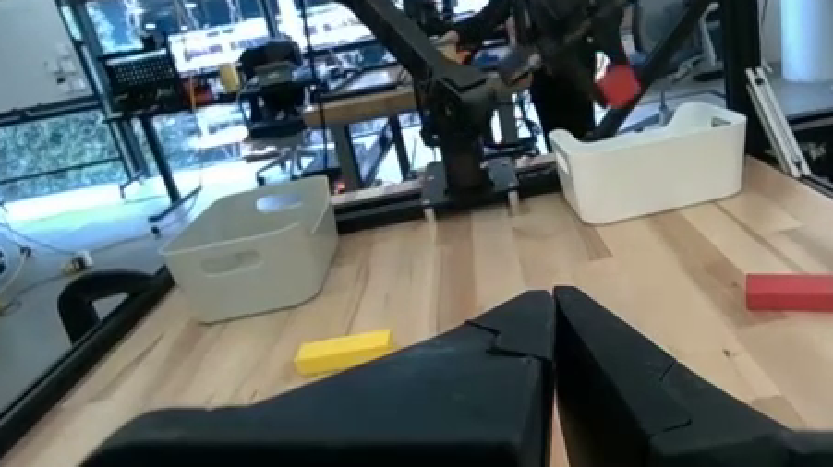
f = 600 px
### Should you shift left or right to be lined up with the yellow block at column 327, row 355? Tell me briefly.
That's left.

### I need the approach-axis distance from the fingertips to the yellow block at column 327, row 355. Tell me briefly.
That'd be 29.9 centimetres.

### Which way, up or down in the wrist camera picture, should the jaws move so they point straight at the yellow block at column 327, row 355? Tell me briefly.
Down, in the camera frame.

